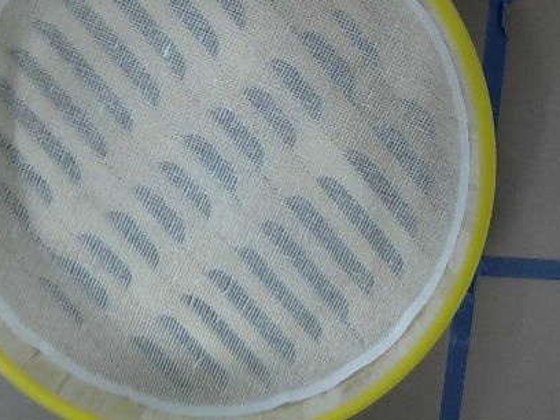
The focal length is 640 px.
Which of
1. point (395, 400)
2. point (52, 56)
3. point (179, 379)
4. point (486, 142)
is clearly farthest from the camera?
point (395, 400)

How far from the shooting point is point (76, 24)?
0.857 ft

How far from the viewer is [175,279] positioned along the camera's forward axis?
0.283 m

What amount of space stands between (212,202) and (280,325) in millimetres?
63

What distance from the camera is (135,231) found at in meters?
0.279

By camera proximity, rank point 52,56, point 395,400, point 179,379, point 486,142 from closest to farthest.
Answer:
point 486,142
point 52,56
point 179,379
point 395,400

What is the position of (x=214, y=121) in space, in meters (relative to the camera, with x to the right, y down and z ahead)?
(-0.028, -0.037, 0.271)

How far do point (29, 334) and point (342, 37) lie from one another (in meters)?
0.181

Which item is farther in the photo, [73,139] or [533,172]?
[533,172]

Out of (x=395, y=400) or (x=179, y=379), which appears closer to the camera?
(x=179, y=379)

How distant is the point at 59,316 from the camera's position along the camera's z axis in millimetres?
283

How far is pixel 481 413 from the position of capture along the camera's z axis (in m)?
0.319

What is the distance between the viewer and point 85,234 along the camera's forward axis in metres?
0.279

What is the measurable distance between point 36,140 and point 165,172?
55mm

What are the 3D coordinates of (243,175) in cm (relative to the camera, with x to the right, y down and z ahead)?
(-1.6, -1.5, 27.5)

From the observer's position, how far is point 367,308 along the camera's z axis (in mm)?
282

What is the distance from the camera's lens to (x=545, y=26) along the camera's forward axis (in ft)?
0.932

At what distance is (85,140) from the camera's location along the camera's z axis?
0.891 feet

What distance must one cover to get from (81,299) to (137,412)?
0.056 m

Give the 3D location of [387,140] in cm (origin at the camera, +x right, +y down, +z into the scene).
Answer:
(4.5, -2.9, 27.0)

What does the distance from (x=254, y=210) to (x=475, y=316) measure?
12.3 centimetres

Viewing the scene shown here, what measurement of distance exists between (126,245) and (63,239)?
2.7 cm

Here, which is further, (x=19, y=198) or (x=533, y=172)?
(x=533, y=172)
